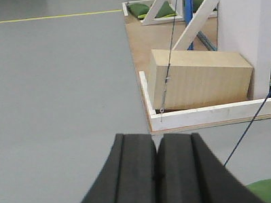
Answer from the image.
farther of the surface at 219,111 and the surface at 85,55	surface at 85,55
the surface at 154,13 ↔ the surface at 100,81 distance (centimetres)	113
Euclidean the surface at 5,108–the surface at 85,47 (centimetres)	93
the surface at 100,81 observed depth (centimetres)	218
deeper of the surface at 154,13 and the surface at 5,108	surface at 154,13
